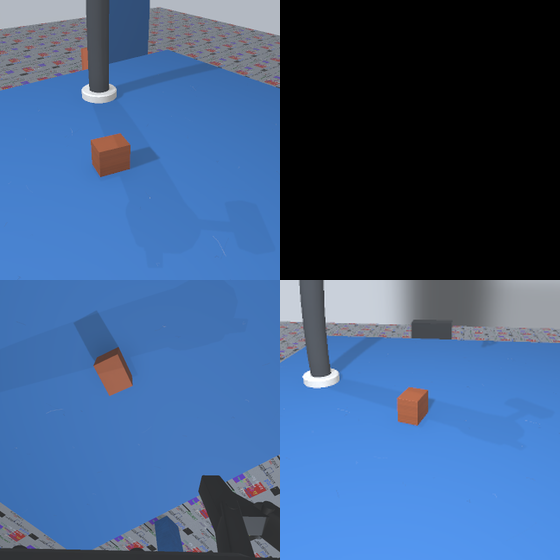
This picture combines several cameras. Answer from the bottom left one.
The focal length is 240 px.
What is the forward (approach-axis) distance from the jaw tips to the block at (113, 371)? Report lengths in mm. 286
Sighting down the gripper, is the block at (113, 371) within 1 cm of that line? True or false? False
